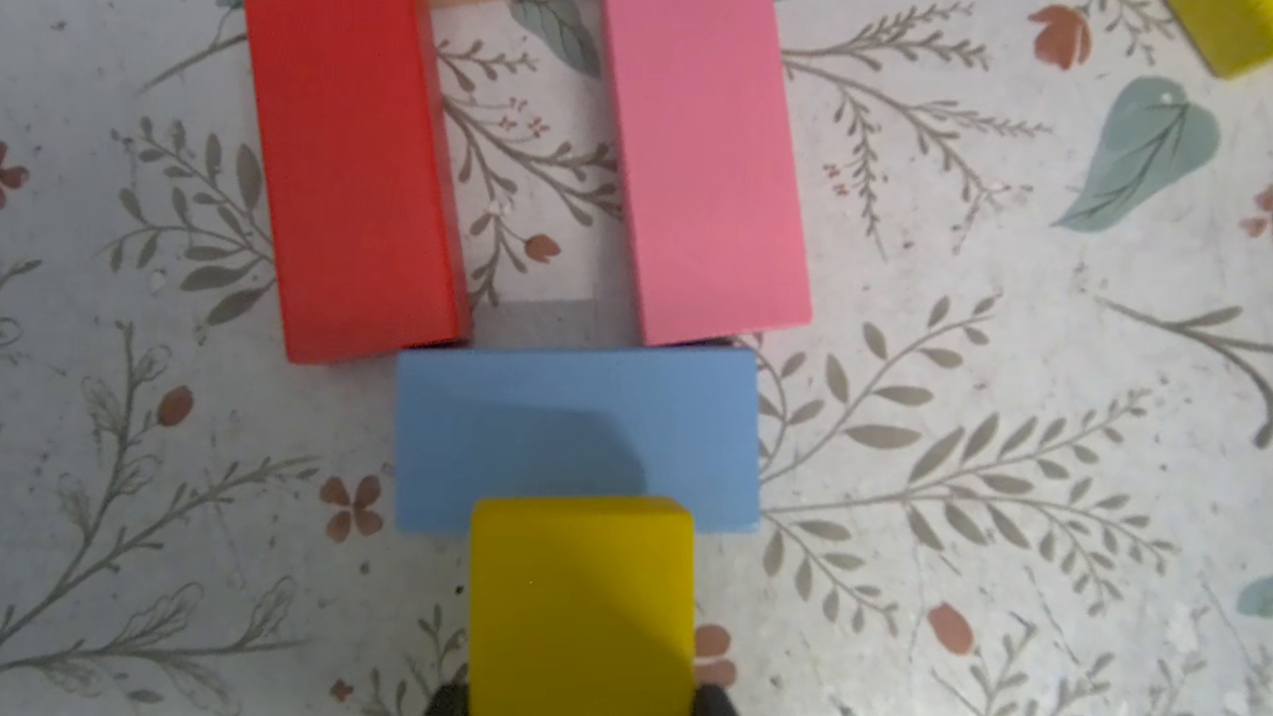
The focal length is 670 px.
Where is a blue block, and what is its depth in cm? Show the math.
Pixel: (575, 428)
Edge pixels: (394, 442), (757, 439)
Size in the image = √((757 − 394)² + (442 − 439)²) = 363 px
Real size ≈ 5.9 cm
Depth = focal length × real size / size in the image = 670 × 5.9 / 363 = 10.9 cm
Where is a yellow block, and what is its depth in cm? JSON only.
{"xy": [580, 602], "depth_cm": 8.3}
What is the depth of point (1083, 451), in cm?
12.2
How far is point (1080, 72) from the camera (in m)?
0.125
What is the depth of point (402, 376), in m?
0.111
